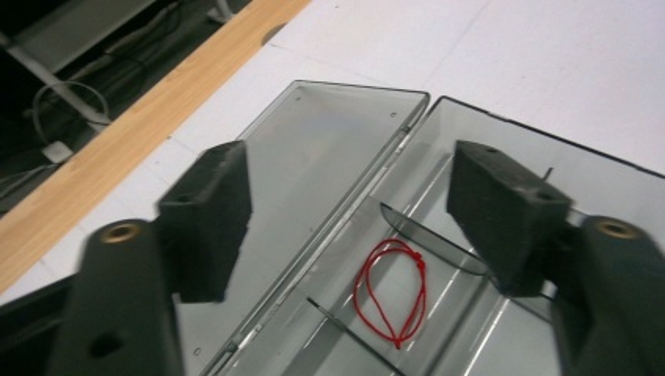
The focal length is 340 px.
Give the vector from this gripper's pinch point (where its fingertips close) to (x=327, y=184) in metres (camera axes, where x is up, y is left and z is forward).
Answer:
(-0.002, 0.008, 0.111)

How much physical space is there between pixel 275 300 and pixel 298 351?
4.0cm

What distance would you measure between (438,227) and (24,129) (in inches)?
68.63

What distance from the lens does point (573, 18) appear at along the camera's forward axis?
0.813ft

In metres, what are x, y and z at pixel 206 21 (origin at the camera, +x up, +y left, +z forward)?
(0.773, 0.584, 1.562)

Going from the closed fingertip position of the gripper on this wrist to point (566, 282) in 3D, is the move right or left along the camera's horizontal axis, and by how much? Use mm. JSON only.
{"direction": "right", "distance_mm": 46}

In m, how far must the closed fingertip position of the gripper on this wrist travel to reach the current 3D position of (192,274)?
0.053

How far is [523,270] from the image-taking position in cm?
8.0

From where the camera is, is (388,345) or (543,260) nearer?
(543,260)

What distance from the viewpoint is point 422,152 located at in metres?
0.201

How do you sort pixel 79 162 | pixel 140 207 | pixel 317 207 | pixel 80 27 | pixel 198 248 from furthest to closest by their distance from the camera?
pixel 80 27, pixel 79 162, pixel 140 207, pixel 317 207, pixel 198 248

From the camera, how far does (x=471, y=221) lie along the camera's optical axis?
99 millimetres

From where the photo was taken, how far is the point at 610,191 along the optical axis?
6.01 inches

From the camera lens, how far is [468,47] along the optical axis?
254mm

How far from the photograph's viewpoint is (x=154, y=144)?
29.0 centimetres

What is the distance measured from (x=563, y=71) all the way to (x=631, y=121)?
0.171ft

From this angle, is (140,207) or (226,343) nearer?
(226,343)

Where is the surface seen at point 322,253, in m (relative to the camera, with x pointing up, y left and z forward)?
(-0.033, 0.005, 0.173)

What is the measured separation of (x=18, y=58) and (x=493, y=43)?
1517mm

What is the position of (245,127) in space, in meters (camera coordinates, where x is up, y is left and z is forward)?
(0.047, 0.067, 0.262)

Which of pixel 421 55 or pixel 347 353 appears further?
pixel 421 55

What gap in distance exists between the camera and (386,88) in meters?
0.249

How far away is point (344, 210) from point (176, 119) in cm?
21.5

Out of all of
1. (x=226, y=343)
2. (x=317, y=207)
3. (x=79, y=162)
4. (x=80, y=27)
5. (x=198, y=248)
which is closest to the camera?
(x=198, y=248)

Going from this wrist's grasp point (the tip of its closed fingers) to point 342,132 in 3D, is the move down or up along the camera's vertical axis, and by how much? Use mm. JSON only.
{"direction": "up", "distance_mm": 34}

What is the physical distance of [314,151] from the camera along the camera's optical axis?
23.5 cm

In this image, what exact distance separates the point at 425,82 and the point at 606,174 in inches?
5.20
